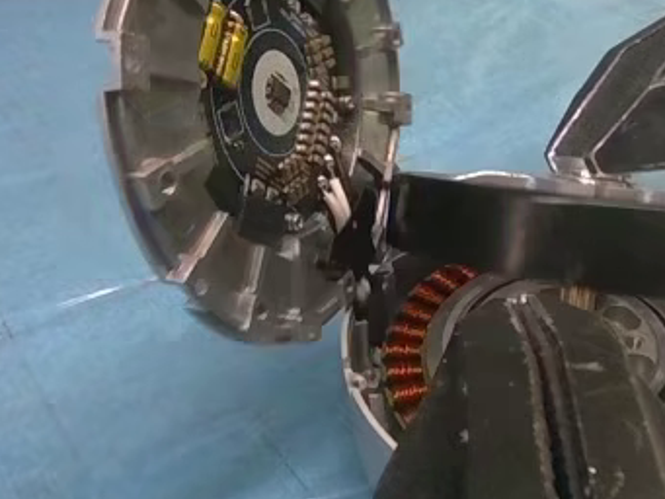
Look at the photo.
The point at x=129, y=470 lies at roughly 18 cm from the camera.
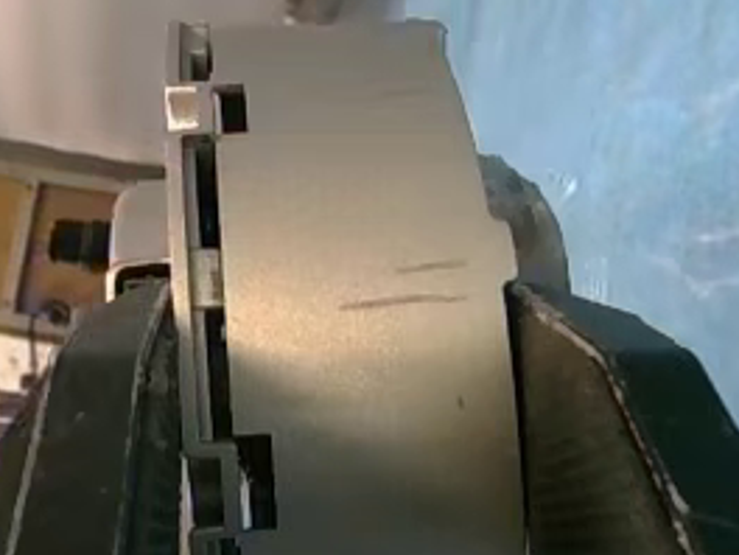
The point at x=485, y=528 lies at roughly 9 cm from the camera.
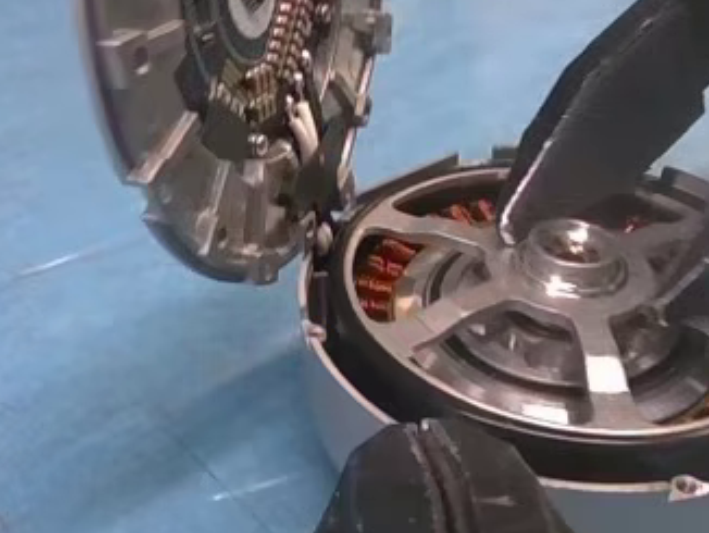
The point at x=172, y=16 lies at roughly 11 cm from the camera.
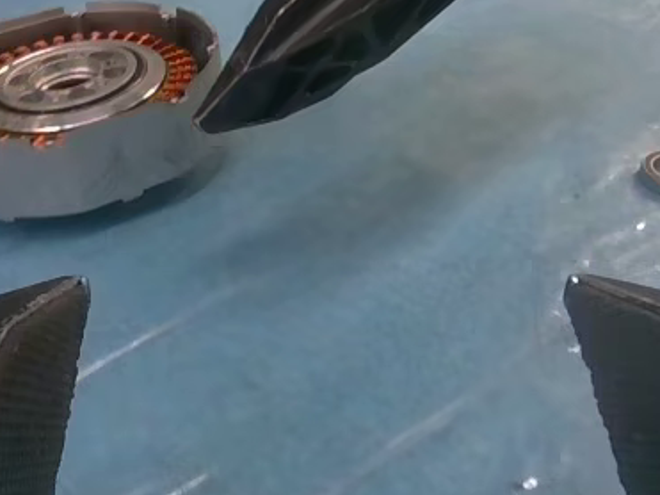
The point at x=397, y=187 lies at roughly 20 cm from the camera.
